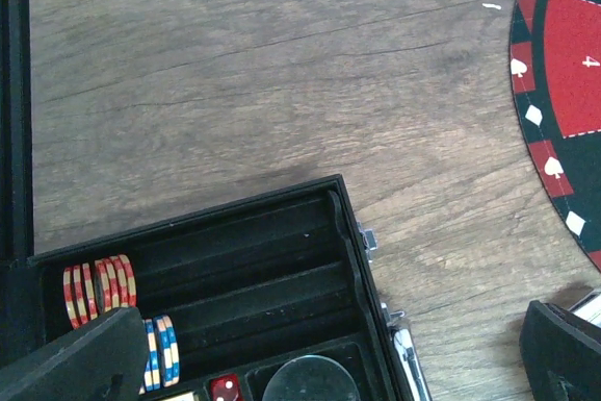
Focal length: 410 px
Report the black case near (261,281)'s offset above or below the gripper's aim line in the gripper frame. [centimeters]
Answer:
9.4 centimeters down
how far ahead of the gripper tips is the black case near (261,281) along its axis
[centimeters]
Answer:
13.5 centimeters
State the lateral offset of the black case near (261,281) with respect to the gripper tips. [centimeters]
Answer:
4.5 centimeters left
